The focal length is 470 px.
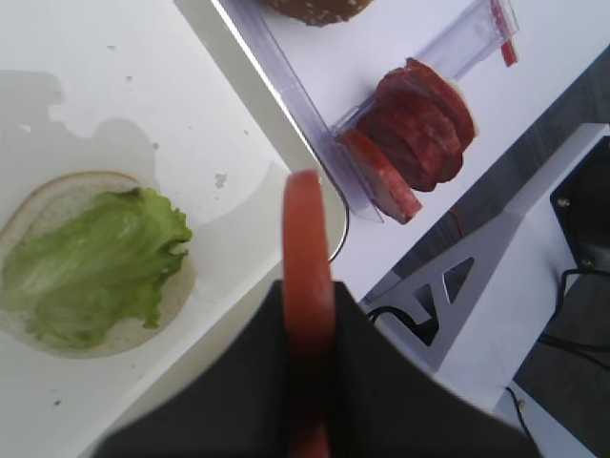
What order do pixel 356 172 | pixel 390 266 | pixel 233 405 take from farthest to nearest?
pixel 390 266, pixel 356 172, pixel 233 405

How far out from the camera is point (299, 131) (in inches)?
9.62

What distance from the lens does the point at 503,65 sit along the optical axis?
331mm

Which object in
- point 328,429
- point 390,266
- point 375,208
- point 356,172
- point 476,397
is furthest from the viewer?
point 476,397

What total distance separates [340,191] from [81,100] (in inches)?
5.45

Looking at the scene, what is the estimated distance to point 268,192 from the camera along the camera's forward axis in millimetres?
269

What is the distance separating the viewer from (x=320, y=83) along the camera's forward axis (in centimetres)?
26.6

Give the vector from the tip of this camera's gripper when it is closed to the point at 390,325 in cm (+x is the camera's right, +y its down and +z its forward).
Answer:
(9.4, 10.6, 40.8)

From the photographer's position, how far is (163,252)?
0.706ft

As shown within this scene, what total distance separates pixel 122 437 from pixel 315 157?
0.673 feet

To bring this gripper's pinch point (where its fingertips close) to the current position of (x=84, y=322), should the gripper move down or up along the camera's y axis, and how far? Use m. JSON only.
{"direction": "down", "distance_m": 0.024}

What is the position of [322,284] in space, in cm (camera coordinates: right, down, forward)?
(0.3, 1.5, 9.2)

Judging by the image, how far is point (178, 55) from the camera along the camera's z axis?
22.8 centimetres

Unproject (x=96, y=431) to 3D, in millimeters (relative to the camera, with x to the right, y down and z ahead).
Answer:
(-112, 120, 252)

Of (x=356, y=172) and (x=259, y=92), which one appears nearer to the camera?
(x=259, y=92)

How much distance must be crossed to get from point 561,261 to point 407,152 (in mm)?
230

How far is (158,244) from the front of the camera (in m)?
0.221

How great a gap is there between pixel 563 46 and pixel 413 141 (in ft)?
0.646

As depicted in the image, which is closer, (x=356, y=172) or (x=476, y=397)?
(x=356, y=172)

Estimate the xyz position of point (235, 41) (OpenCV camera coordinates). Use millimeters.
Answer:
(-33, -77, 220)

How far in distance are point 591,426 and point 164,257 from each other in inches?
94.53

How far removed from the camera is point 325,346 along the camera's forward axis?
0.091 m

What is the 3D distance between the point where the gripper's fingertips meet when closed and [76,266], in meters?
0.140

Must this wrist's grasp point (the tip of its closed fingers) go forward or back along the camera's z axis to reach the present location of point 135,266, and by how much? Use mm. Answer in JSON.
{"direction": "forward", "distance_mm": 93}

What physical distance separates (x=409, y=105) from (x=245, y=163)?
0.094 m

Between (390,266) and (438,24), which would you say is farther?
(390,266)

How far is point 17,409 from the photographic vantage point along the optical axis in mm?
229
